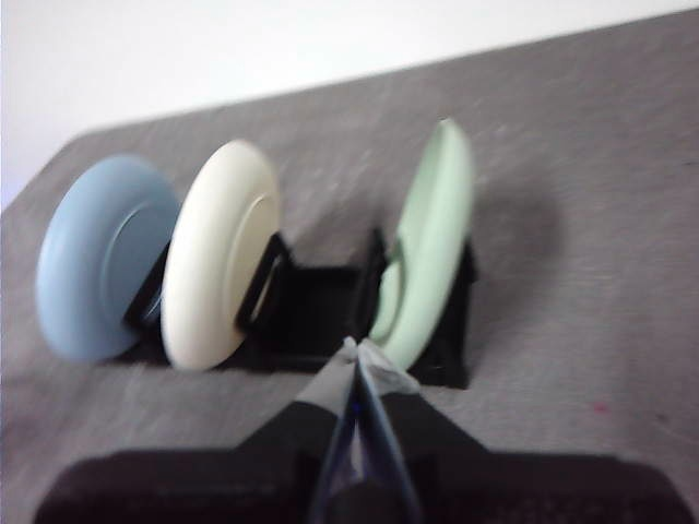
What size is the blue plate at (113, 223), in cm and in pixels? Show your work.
Actual span ≈ 18.6 cm
Opposite edges: (67, 358), (134, 157)
Span in pixels = √((134 - 67)² + (358 - 157)²) = 212 px
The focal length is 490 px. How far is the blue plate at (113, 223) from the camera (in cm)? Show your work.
Depth = focal length · actual span / span in pixels = 490 · 18.6 / 212 = 43.0 cm
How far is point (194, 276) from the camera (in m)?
0.33
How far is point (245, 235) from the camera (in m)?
0.38
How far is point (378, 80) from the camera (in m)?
0.75
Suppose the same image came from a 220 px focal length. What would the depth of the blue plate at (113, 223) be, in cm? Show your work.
Depth = focal length · actual span / span in pixels = 220 · 18.6 / 212 = 19.3 cm
